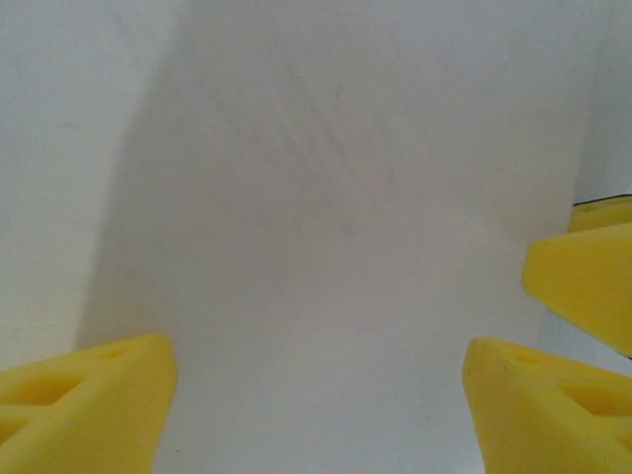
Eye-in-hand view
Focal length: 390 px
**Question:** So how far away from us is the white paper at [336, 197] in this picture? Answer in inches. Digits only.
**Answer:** 4.3

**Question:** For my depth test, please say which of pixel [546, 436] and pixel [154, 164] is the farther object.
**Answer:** pixel [154, 164]

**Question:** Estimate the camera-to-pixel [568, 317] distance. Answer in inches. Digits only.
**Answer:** 3.8

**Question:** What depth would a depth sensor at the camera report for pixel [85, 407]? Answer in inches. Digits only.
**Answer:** 2.4

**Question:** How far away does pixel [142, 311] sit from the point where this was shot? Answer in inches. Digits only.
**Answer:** 3.5

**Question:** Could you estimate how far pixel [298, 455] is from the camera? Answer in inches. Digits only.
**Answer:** 4.5

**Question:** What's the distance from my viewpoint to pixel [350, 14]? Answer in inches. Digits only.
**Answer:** 4.1

